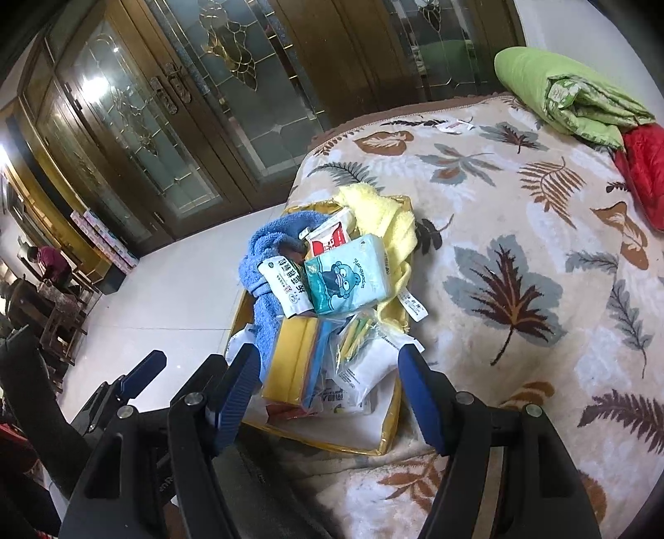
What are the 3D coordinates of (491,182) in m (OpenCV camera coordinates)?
(0.250, -0.152, 0.316)

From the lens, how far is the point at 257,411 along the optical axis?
24.9 centimetres

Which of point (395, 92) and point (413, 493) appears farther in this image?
point (395, 92)

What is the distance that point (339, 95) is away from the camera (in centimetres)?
88.3

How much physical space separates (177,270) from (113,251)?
1071mm

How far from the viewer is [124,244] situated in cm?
184.3

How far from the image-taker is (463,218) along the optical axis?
0.30 m

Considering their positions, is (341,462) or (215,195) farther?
(215,195)

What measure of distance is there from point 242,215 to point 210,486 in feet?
5.32

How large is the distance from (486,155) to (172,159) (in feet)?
5.13

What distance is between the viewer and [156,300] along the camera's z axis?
136.8cm

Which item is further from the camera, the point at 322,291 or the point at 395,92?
the point at 395,92

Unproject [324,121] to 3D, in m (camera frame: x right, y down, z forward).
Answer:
(-0.021, -0.728, 1.007)

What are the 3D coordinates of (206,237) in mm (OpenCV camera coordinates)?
(-825, -294, 1559)

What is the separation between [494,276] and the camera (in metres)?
0.24

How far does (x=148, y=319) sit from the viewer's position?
1.28 meters

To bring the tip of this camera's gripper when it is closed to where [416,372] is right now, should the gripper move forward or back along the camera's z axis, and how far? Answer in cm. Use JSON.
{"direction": "back", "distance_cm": 3.4}

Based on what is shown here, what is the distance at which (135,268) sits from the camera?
74.83 inches

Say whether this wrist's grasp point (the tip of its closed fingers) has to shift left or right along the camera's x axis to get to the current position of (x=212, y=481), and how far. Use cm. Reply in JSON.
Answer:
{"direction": "left", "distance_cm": 3.0}

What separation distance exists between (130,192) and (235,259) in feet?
3.85

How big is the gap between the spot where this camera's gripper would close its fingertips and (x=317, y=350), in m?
0.08

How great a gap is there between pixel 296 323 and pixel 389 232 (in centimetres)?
11.8

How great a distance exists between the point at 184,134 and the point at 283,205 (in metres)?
0.72

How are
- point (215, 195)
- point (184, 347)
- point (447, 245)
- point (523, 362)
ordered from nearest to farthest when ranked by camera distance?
1. point (523, 362)
2. point (447, 245)
3. point (184, 347)
4. point (215, 195)

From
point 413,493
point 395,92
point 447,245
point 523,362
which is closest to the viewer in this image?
point 413,493

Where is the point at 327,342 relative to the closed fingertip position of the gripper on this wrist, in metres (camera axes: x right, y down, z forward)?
(-0.003, 0.017, 0.090)

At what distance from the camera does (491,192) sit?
1.007 ft
